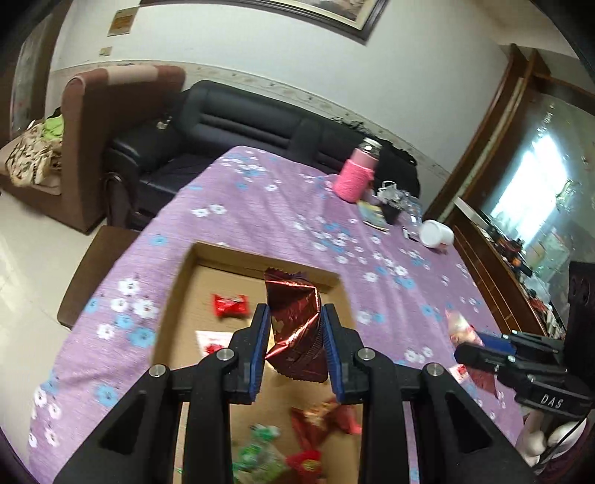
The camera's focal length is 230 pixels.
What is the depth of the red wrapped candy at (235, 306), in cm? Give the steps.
Actual span ≈ 4.1 cm
Endpoints: (212, 306), (249, 307)
Span in pixels = sqrt((249 - 212)^2 + (307 - 306)^2) = 37 px
Distance from the camera = focal length * actual span / span in pixels = 230 * 4.1 / 37 = 25.5 cm
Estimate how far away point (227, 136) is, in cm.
125.0
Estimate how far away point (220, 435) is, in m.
0.043
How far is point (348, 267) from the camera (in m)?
0.396
